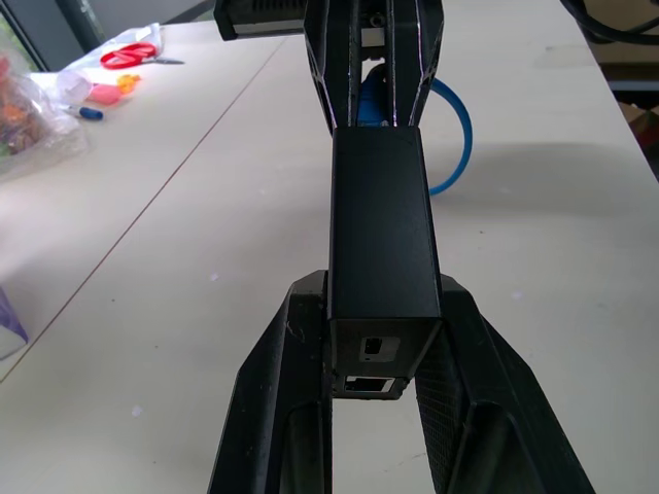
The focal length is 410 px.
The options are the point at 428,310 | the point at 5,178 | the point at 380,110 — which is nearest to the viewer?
the point at 428,310

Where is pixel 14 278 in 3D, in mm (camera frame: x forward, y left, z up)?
(298, 237, -22)

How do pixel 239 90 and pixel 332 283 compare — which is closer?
pixel 332 283

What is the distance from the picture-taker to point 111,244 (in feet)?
1.020

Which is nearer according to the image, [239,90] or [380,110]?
[380,110]

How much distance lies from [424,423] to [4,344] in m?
0.265

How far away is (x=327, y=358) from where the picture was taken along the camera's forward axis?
7.0cm

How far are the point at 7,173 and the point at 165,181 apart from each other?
0.612 feet

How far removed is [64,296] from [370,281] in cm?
28.6

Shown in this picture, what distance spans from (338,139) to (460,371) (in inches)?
1.98

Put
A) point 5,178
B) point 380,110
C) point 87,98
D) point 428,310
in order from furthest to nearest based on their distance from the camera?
point 87,98 > point 5,178 > point 380,110 > point 428,310

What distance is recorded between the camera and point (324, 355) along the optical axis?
0.069 meters

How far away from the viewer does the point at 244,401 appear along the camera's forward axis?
61mm

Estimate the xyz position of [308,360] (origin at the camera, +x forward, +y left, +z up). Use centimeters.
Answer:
(6.5, 0.4, -1.8)

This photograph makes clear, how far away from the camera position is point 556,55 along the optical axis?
1.382ft

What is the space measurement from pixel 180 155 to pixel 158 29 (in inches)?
18.50

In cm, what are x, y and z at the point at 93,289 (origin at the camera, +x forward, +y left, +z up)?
(27.9, 16.6, -2.8)

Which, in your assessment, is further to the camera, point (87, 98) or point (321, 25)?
point (87, 98)

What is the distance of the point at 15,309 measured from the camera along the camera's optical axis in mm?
275

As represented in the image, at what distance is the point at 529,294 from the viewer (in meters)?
0.217

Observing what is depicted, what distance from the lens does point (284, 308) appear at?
77 mm

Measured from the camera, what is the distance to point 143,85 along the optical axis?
54.0 centimetres
